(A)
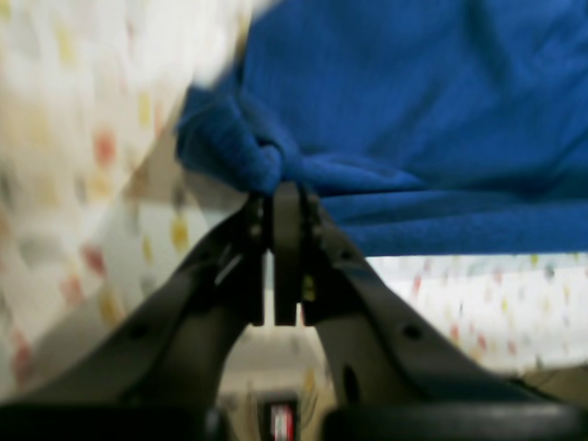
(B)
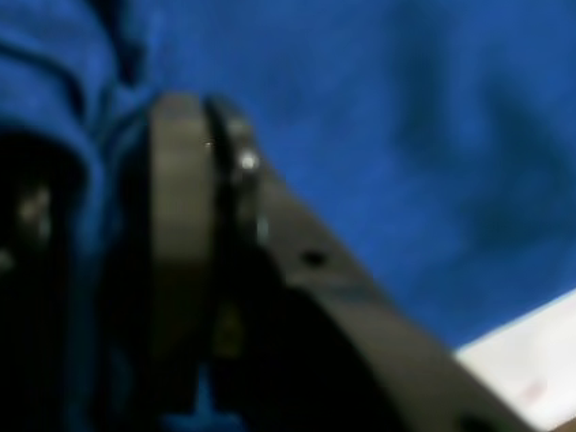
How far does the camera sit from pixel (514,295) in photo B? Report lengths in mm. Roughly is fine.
Approx. 236 mm.
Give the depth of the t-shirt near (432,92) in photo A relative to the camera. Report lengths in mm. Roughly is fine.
Approx. 242 mm.
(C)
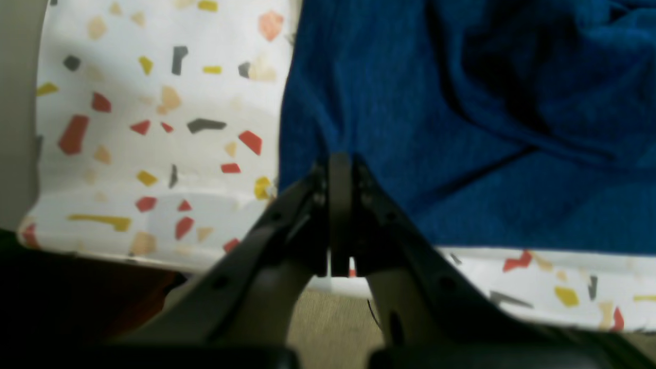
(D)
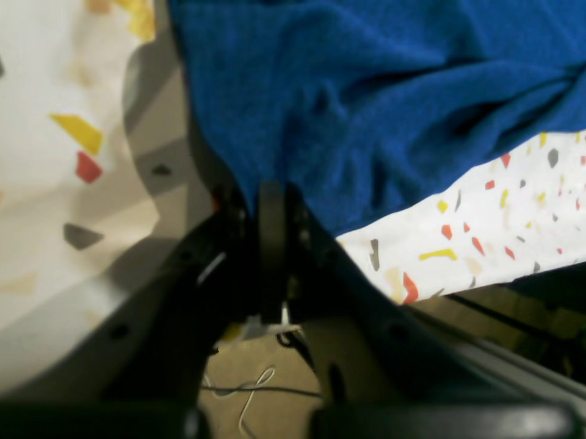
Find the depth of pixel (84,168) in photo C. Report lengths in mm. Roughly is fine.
Approx. 153 mm.
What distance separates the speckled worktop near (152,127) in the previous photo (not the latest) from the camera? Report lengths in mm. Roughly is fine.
Approx. 154 mm.
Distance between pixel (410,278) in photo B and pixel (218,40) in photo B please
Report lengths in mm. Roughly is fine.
Approx. 80 mm.
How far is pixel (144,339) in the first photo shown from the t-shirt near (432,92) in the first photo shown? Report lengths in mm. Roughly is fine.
Approx. 248 mm.
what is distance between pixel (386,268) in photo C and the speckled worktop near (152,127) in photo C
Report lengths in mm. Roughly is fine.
Approx. 142 mm.
